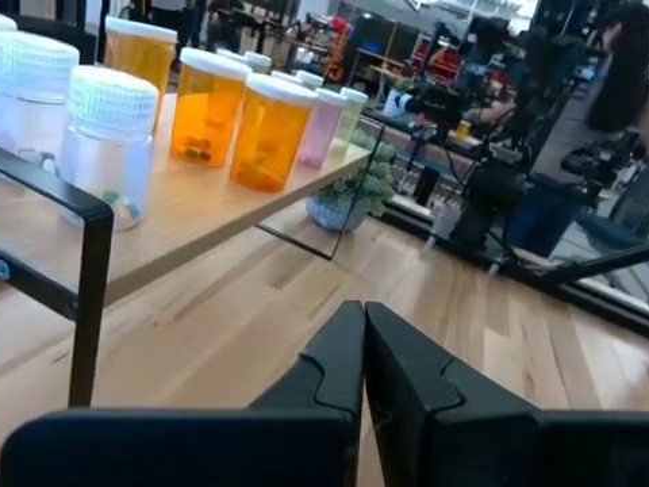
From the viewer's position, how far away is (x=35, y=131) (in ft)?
0.67

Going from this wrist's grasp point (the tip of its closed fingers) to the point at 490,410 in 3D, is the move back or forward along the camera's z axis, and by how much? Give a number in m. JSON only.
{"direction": "back", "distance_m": 0.052}

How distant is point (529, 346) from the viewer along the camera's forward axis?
1.738 feet

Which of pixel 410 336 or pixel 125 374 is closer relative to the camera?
pixel 410 336

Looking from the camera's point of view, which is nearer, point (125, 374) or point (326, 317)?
point (125, 374)

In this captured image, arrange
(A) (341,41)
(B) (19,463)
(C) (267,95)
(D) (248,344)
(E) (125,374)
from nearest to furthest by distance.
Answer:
1. (B) (19,463)
2. (C) (267,95)
3. (E) (125,374)
4. (D) (248,344)
5. (A) (341,41)

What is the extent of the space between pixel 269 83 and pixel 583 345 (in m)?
0.55

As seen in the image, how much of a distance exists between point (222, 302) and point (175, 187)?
0.19 meters

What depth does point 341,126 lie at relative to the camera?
439 millimetres

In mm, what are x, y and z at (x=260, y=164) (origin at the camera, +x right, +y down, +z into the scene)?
(-41, -51, 282)

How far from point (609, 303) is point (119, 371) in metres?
0.73

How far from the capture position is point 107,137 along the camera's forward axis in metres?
0.18

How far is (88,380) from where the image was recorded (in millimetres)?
169

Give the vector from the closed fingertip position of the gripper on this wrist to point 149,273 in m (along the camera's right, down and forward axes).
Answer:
(-0.085, -0.007, 0.074)

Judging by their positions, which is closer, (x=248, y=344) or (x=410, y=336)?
(x=410, y=336)

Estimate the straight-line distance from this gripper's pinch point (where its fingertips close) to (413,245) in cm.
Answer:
61.1

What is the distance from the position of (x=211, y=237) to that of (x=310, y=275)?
30.1cm

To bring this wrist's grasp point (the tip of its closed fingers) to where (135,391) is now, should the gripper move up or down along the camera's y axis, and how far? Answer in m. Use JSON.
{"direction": "down", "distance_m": 0.084}

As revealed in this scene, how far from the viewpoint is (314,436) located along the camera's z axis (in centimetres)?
3.4

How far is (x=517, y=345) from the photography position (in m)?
0.52

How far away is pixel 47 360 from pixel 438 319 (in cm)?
39.2

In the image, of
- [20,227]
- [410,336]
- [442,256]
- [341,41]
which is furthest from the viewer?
[341,41]

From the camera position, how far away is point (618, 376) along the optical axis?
53.4 centimetres

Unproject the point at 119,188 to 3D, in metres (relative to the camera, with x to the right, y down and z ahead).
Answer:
(-0.089, -0.024, 0.191)

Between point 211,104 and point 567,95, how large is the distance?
0.50 metres

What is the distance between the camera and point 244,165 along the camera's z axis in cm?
28.4

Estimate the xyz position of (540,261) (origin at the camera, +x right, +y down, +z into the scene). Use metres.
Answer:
(0.353, 0.030, 0.710)
